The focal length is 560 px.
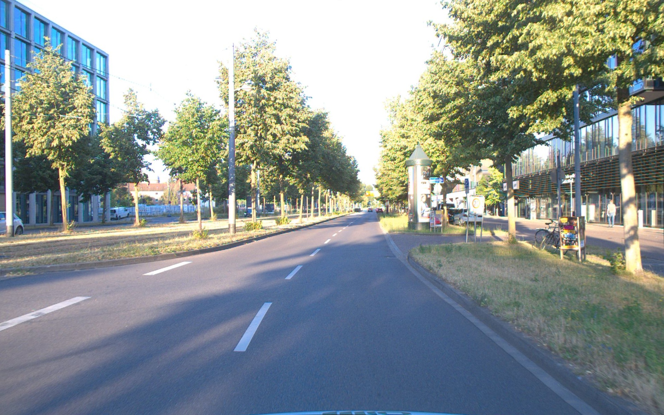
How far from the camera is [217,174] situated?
6293cm

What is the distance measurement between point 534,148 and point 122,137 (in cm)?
3199

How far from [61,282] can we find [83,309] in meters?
3.35

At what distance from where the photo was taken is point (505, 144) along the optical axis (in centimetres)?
1946

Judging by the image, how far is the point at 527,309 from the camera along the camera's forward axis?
7075mm

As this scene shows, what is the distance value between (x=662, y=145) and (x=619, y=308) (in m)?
32.3

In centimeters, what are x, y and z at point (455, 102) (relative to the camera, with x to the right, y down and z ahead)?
(421, -346, 1990)

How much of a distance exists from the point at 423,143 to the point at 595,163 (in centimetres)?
1668

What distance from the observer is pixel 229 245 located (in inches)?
802

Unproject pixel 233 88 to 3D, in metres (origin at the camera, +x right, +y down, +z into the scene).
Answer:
(-4.96, -5.26, 26.61)

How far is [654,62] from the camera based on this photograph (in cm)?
946

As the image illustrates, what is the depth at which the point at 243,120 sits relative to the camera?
3126 centimetres

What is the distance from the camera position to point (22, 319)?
740cm

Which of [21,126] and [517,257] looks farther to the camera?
[21,126]

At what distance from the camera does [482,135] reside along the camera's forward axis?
19.6m

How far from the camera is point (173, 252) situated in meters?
16.1

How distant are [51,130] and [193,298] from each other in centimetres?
2452

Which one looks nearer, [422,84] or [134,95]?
[422,84]

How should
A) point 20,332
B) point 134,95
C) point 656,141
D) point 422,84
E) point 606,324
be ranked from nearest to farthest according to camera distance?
point 606,324 → point 20,332 → point 422,84 → point 656,141 → point 134,95

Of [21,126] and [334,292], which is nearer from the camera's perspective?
[334,292]

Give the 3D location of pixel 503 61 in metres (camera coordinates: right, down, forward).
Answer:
(2.86, -2.35, 9.64)

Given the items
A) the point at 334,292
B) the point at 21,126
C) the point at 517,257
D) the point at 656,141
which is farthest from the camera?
the point at 656,141

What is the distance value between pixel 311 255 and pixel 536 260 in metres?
7.01
